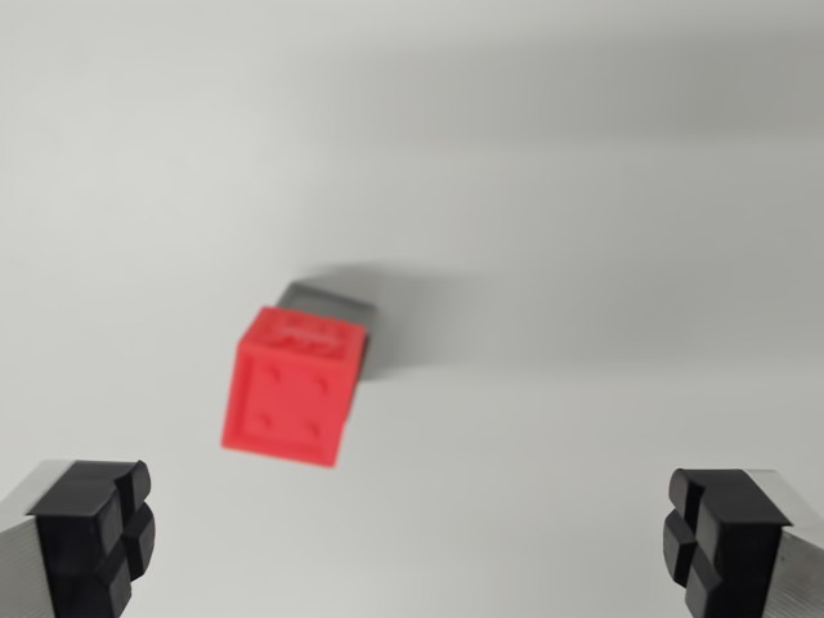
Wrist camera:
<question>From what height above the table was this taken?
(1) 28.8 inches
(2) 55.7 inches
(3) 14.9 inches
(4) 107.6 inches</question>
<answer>3</answer>
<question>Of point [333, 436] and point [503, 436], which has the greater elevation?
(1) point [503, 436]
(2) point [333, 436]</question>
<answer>2</answer>
